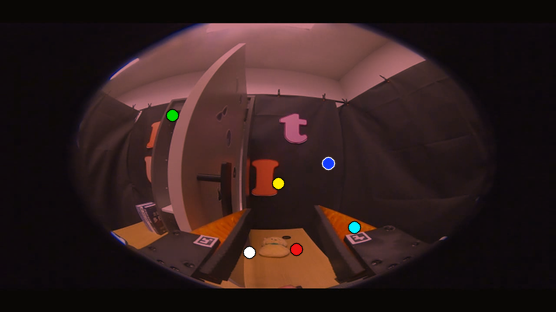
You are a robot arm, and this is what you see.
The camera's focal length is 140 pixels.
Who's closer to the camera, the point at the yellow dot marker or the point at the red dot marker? The point at the red dot marker
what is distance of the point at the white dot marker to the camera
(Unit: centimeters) 61.9 cm
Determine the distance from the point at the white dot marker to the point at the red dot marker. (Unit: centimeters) 27.6 cm
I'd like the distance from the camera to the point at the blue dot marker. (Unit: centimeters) 113.2 cm
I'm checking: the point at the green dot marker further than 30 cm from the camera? Yes
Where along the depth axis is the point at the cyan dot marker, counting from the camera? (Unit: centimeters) 9.6 cm
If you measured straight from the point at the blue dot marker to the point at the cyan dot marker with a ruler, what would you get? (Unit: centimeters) 108.8 cm
